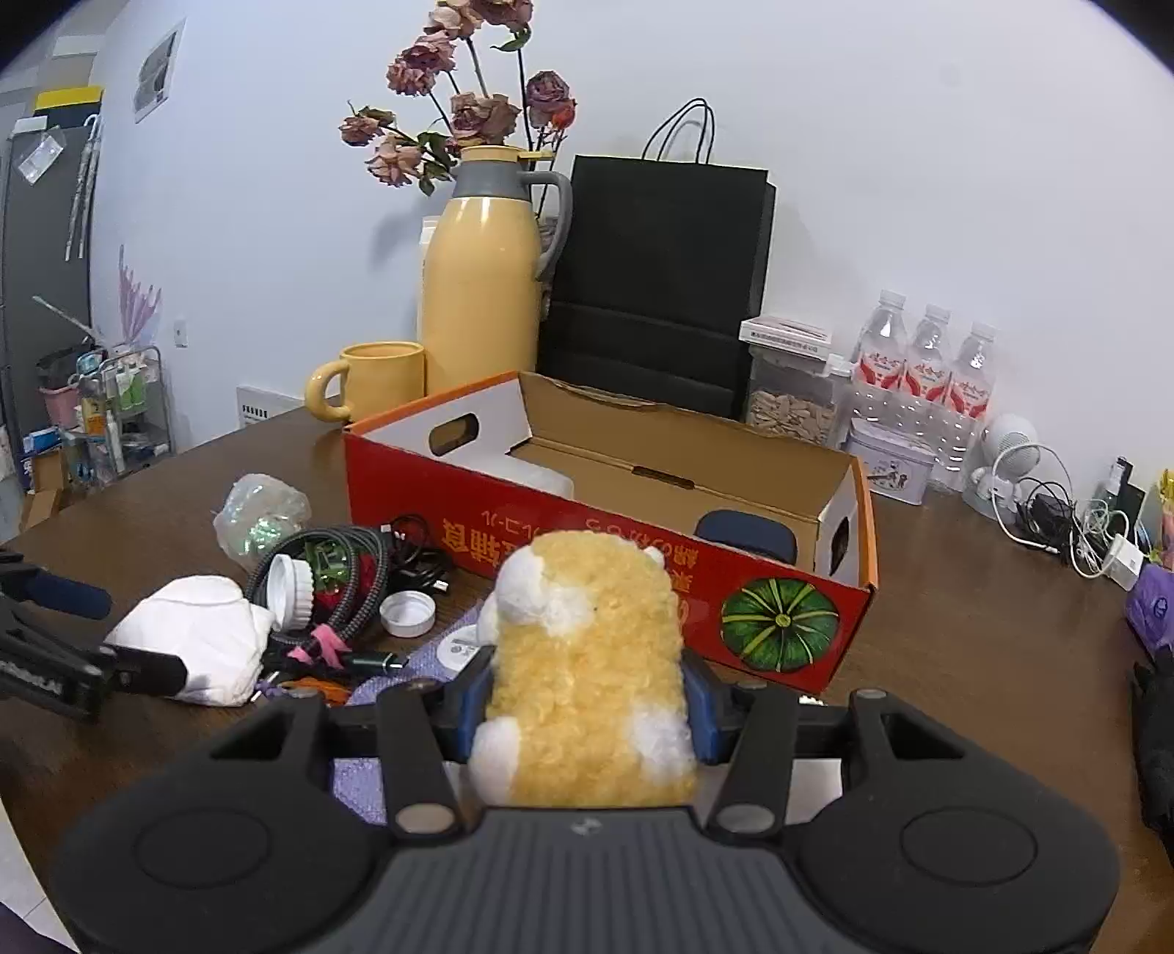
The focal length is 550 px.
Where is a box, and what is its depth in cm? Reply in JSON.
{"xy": [778, 588], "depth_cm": 24.9}
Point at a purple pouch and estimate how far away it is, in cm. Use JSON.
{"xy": [360, 778], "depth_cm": 18.6}
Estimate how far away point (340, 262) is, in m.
0.91
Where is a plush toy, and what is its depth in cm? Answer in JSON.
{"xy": [588, 668], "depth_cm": 10.1}
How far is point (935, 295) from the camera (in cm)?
54.4
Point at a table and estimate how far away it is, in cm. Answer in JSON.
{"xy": [991, 646], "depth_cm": 31.7}
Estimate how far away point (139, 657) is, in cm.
16.2
